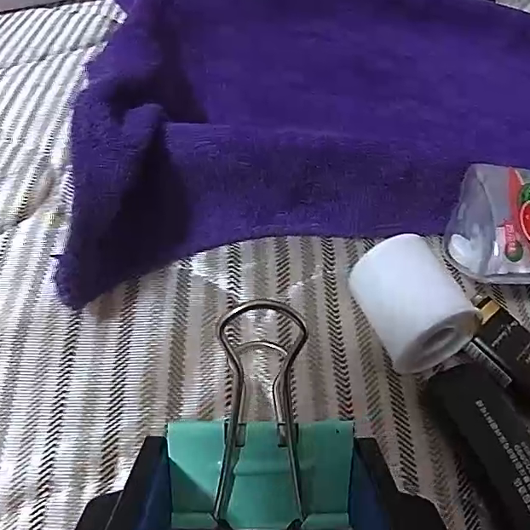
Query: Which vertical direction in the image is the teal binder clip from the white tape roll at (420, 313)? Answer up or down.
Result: down
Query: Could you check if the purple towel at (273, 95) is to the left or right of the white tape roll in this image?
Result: left
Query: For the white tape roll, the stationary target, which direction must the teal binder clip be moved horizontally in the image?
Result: right
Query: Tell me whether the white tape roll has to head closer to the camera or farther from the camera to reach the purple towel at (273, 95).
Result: farther
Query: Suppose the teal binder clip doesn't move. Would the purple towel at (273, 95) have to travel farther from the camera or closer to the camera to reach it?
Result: closer
